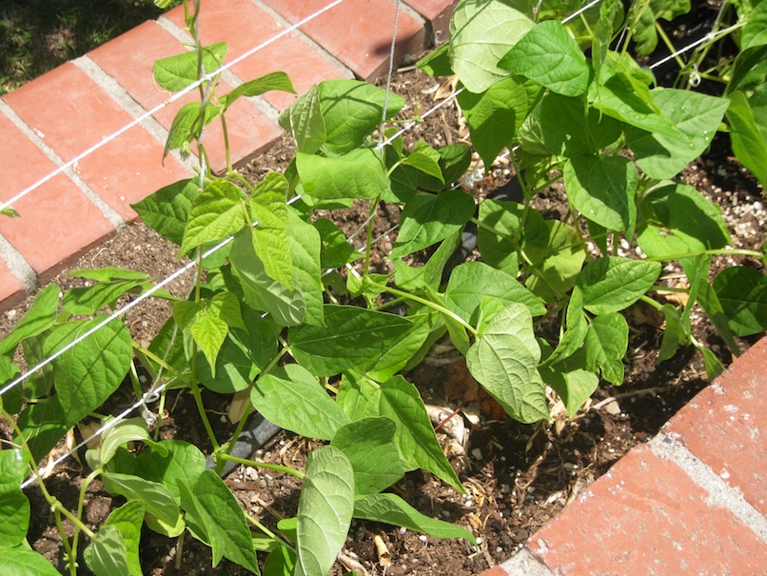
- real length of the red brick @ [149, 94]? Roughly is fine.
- 7 in
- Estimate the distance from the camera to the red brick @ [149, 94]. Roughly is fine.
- 49 in
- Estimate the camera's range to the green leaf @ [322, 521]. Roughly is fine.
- 34 in
